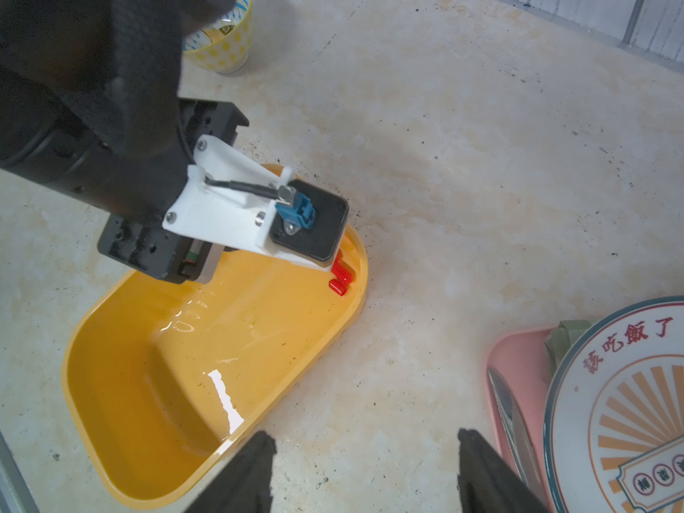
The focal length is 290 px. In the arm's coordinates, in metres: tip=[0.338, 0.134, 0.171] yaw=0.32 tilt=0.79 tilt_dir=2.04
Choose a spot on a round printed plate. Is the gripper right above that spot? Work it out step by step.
Round printed plate: pixel (665, 421)
Spot straight below the gripper: (395, 396)
Offset right in the image ≈ 0.191 m
Offset up in the image ≈ -0.009 m
Image right, in the arm's axes = (cos(yaw), sin(yaw)) = (cos(0.32), sin(0.32)) = (0.949, 0.315)
Image up, in the arm's axes = (-sin(yaw), cos(yaw)) = (-0.315, 0.949)
Move = offset right × image right + offset up × image up = 0.191 × (0.949, 0.315) + (-0.009) × (-0.315, 0.949) = (0.184, 0.052) m
Target = tip + move = (0.338, 0.134) + (0.184, 0.052) = (0.522, 0.186) m
Distance to move = √(0.184² + 0.052²) = 0.191 m
Lined up (within 0.02 m)? 0.191 ≥ 0.02, so no
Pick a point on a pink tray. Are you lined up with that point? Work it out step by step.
Pink tray: pixel (517, 357)
Spot straight below the gripper: (395, 396)
Offset right in the image ≈ 0.101 m
Offset up in the image ≈ 0.031 m
Image right, in the arm's axes = (cos(yaw), sin(yaw)) = (cos(0.32), sin(0.32)) = (0.949, 0.315)
Image up, in the arm's axes = (-sin(yaw), cos(yaw)) = (-0.315, 0.949)
Move = offset right × image right + offset up × image up = 0.101 × (0.949, 0.315) + 0.031 × (-0.315, 0.949) = (0.086, 0.061) m
Target = tip + move = (0.338, 0.134) + (0.086, 0.061) = (0.424, 0.195) m
Distance to move = √(0.086² + 0.061²) = 0.105 m
Lined up (within 0.02 m)? 0.105 ≥ 0.02, so no
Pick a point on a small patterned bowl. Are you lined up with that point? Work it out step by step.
Small patterned bowl: pixel (217, 47)
Spot straight below the gripper: (395, 396)
Offset right in the image ≈ -0.192 m
Offset up in the image ≈ 0.344 m
Image right, in the arm's axes = (cos(yaw), sin(yaw)) = (cos(0.32), sin(0.32)) = (0.949, 0.315)
Image up, in the arm's axes = (-sin(yaw), cos(yaw)) = (-0.315, 0.949)
Move = offset right × image right + offset up × image up = -0.192 × (0.949, 0.315) + 0.344 × (-0.315, 0.949) = (-0.291, 0.266) m
Target = tip + move = (0.338, 0.134) + (-0.291, 0.266) = (0.047, 0.400) m
Distance to move = √((-0.291)² + 0.266²) = 0.394 m
Lined up (within 0.02 m)? 0.394 ≥ 0.02, so no
